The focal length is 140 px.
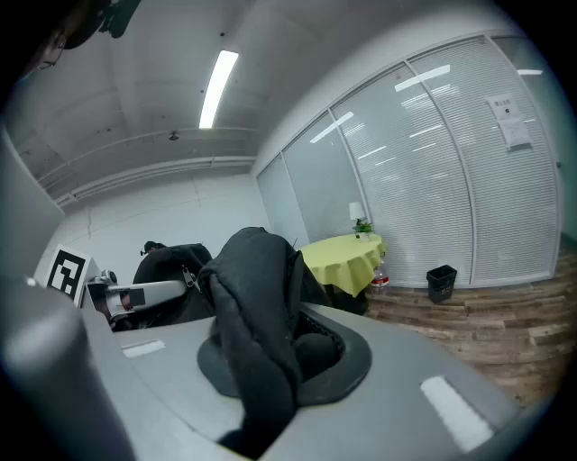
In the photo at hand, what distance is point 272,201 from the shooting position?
9.583ft

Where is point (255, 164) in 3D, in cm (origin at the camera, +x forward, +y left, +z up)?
(303.2, 80.7, 161.6)

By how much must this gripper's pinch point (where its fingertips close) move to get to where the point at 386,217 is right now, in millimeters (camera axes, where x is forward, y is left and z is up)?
(1246, -1110, 211)

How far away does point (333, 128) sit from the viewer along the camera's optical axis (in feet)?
4.898

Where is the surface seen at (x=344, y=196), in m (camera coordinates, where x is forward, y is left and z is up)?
(1.683, -0.730, 0.455)

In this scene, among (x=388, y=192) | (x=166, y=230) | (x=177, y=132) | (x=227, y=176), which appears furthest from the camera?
(x=227, y=176)

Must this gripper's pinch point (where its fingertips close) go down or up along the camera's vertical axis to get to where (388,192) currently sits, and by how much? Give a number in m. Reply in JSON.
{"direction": "up", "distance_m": 0.480}

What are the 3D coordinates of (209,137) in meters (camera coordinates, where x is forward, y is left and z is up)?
(2.231, 1.632, 1.934)

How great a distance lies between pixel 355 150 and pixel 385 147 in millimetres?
351

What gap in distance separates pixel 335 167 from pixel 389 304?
1778 millimetres

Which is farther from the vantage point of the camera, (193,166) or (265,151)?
(265,151)

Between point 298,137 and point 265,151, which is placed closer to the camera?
point 298,137

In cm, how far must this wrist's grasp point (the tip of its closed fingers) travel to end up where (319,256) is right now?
118.0

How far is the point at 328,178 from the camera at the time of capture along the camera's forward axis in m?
1.783

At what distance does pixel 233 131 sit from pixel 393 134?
9.946ft

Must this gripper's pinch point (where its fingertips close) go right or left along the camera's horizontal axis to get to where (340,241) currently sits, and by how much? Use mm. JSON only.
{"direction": "right", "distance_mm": 608}

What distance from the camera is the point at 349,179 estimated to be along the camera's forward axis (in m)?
1.566

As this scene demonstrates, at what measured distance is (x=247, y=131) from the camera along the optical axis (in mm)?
2760

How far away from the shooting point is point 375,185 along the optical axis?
134.9 centimetres

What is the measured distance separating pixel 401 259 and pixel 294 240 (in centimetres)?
186.9

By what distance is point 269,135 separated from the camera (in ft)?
7.901

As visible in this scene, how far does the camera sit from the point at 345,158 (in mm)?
1518

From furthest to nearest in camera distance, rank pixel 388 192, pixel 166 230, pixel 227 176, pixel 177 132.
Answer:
pixel 227 176
pixel 166 230
pixel 177 132
pixel 388 192

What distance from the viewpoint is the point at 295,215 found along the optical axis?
2503mm

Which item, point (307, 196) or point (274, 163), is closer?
point (307, 196)

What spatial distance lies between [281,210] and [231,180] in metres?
1.511

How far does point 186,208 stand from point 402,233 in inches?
144.22
